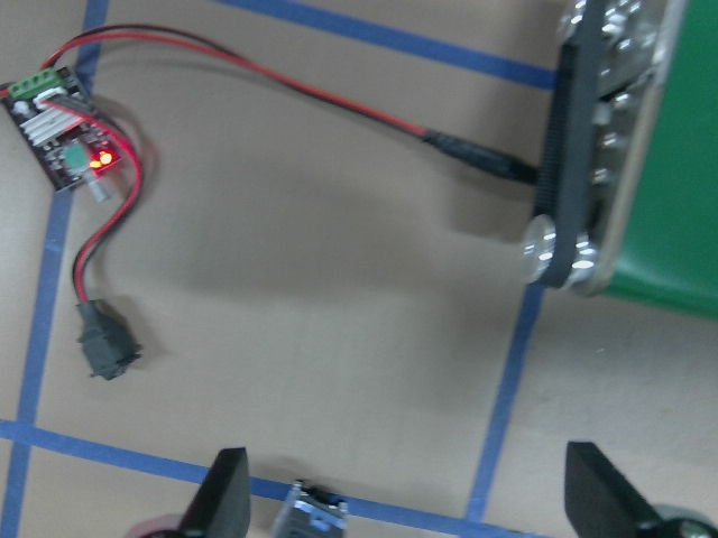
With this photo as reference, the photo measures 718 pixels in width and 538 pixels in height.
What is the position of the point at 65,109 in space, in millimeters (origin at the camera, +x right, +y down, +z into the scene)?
(-140, -77, 246)

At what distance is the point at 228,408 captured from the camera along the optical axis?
0.27 metres

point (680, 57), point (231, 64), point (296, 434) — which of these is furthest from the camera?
point (296, 434)

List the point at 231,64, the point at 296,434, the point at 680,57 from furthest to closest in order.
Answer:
the point at 296,434 → the point at 231,64 → the point at 680,57

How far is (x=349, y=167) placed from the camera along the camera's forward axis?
25.7cm

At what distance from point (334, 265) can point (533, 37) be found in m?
0.15

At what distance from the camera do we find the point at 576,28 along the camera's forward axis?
0.21 metres

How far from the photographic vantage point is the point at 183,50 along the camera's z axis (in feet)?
0.82

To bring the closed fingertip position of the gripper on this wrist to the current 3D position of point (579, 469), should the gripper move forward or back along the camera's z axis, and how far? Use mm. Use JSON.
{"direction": "back", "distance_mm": 26}

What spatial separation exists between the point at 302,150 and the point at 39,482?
0.722 ft

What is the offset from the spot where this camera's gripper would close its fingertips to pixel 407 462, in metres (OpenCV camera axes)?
(0.012, 0.044, 0.115)

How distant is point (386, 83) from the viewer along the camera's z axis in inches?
9.97

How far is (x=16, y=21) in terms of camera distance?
246mm

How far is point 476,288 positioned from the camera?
26.5cm

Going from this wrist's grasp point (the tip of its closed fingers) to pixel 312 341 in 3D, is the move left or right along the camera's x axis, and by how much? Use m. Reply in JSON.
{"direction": "left", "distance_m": 0.038}

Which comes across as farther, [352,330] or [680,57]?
[352,330]

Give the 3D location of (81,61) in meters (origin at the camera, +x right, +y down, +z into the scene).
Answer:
(-0.135, -0.101, 0.249)

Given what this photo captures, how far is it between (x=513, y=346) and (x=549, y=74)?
0.449ft

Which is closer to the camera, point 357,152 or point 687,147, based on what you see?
point 687,147

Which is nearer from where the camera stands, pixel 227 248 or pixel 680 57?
pixel 680 57

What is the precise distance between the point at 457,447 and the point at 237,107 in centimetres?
20.7

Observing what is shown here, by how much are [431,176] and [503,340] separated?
3.61 inches

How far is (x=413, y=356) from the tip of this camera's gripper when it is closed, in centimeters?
11.0

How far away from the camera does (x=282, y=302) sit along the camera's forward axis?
10.38 inches

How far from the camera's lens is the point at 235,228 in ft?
0.85

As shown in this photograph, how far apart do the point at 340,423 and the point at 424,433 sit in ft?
0.15

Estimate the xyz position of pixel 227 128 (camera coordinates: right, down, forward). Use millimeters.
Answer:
(-66, -70, 254)
